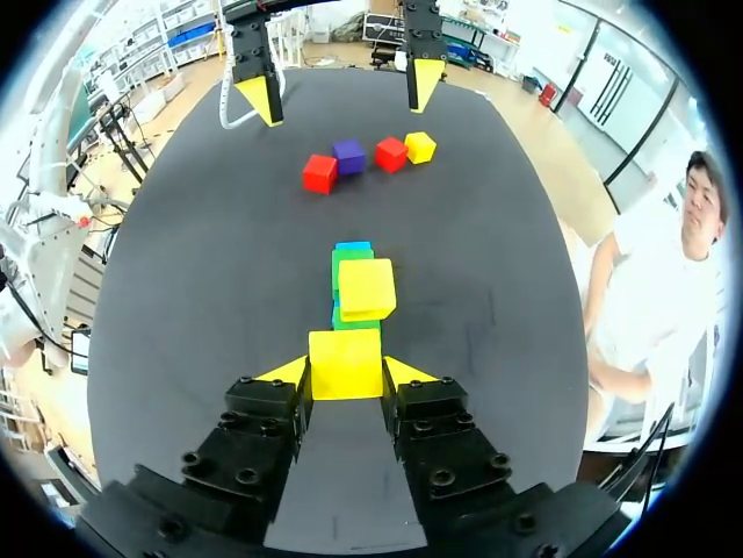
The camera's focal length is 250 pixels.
Exceeds 1.3 centimetres in width: the yellow cube at pixel (365, 279)?
Answer: Yes
I want to know how far the red cube at pixel (390, 154) is from the camera. In centimetres, please.
Answer: 26.4 centimetres
Would you say the purple cube at pixel (350, 154) or the yellow cube at pixel (365, 279) is farther from the camera?
Answer: The purple cube
